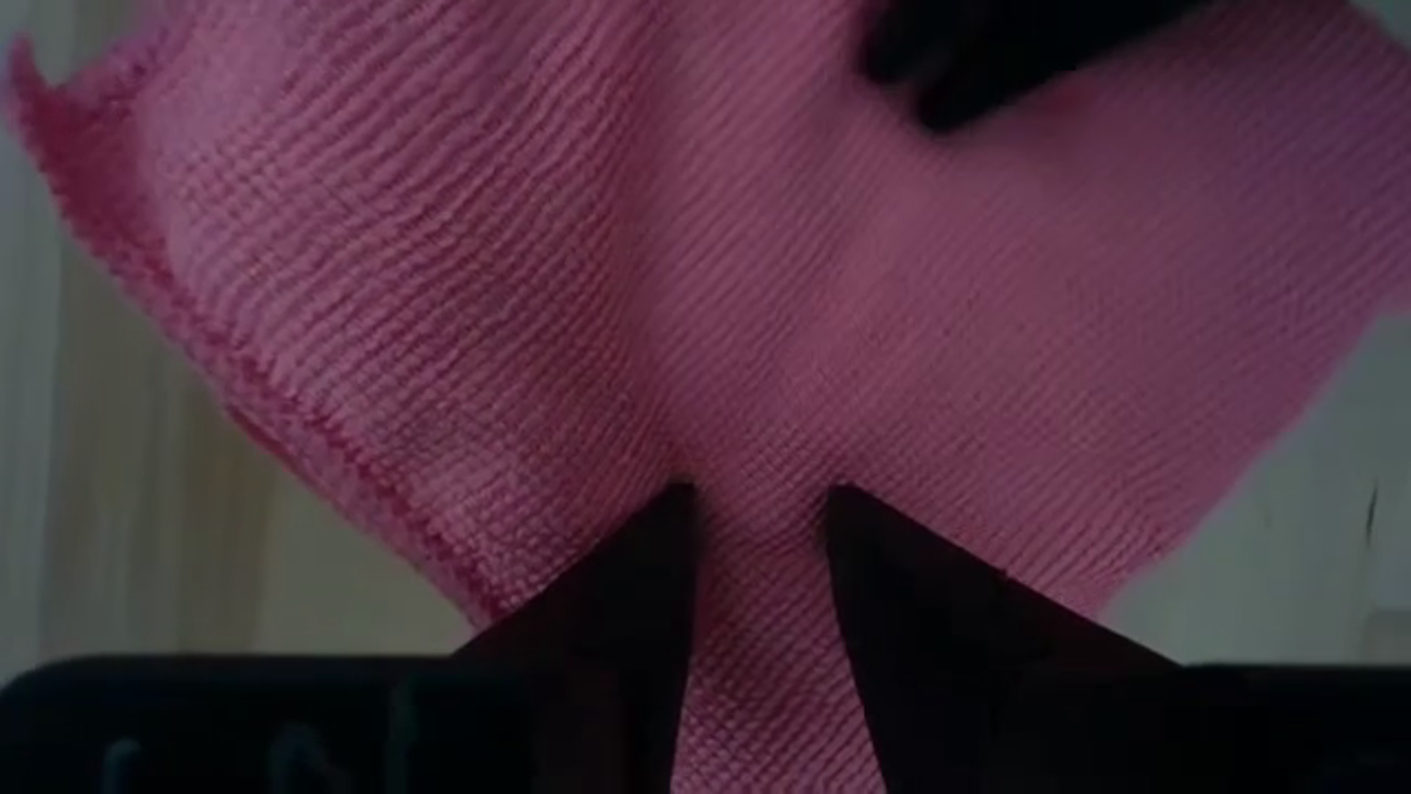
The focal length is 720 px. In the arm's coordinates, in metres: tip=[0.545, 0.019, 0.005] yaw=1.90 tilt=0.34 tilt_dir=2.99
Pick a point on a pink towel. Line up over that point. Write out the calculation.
Pink towel: at (761, 629)
Spot straight below the gripper: (776, 528)
Error right in the image ≈ -0.003 m
Error up in the image ≈ -0.015 m
Image right, in the arm's axes = (cos(yaw), sin(yaw)) = (cos(1.90), sin(1.90)) = (-0.323, 0.946)
Image up, in the arm's axes = (-sin(yaw), cos(yaw)) = (-0.946, -0.323)
Move = error right * image right + error up * image up = -0.003 * (-0.323, 0.946) + (-0.015) * (-0.946, -0.323) = (0.015, 0.002) m
Goal = tip + move = (0.545, 0.019) + (0.015, 0.002) = (0.560, 0.021) m
Length of the move = sqrt(0.015^2 + 0.002^2) = 0.015 m
Lined up already (within 0.02 m)? 0.015 < 0.02, so yes
